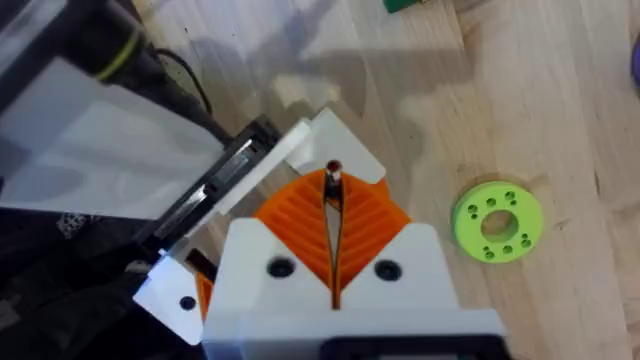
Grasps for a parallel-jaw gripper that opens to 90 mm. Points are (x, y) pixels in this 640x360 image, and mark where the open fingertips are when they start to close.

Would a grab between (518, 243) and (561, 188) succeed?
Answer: No

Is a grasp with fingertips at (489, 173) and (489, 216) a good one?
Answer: Yes

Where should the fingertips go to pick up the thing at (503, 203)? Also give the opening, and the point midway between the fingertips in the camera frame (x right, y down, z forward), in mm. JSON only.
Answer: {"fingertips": [[496, 216], [536, 185]], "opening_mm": 50, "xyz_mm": [200, 28, 382]}

